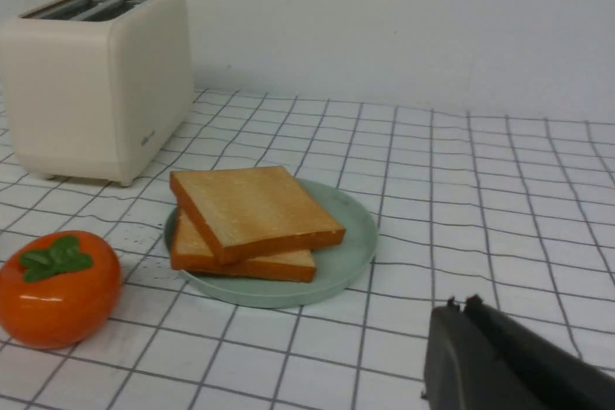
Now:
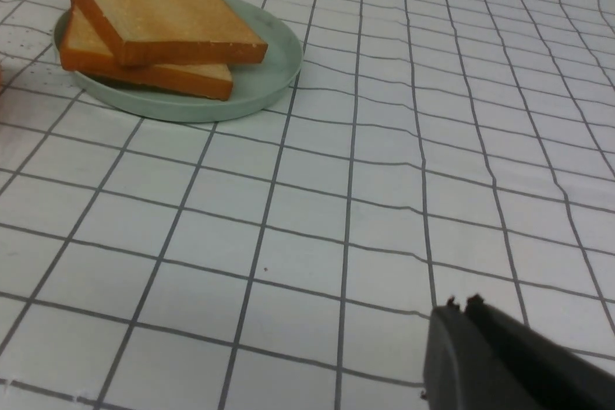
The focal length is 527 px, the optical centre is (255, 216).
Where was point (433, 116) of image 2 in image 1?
[511, 285]
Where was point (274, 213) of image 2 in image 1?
[361, 403]
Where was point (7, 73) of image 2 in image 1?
[125, 270]
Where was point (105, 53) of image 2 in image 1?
[207, 254]
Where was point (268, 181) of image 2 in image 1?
[354, 368]
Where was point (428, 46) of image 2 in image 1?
[501, 209]
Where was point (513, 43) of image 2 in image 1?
[587, 196]
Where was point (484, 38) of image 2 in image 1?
[557, 194]
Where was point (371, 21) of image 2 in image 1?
[441, 187]
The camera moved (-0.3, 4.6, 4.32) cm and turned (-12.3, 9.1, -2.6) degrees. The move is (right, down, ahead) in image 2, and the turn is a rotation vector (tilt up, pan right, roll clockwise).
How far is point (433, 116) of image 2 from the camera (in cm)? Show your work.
Match in image 1: (511, 285)
Lens distortion: small
Corrected for the turn = (511, 285) rotated by (12.3, -9.1, 2.6) degrees = (412, 179)
Disparity in y = 179 - 116 = 63 px
Pixels from centre = 179 - 216 = -37 px
Depth = (focal length · move down - pixels from centre · move ahead) / disparity = (527 · 4.6 - (-37) · 4.32) / 63 = (2424.2 - (-159.84)) / 63 = 2584.04 / 63 = 41.0 cm
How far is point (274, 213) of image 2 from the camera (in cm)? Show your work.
Match in image 1: (361, 403)
Lens distortion: small
Corrected for the turn = (361, 403) rotated by (12.3, -9.1, 2.6) degrees = (267, 283)
Disparity in y = 283 - 213 = 70 px
Pixels from centre = 283 - 216 = 67 px
Depth = (focal length · move down - pixels from centre · move ahead) / disparity = (527 · 4.6 - 67 · 4.32) / 70 = (2424.2 - 289.44) / 70 = 2134.76 / 70 = 30.5 cm
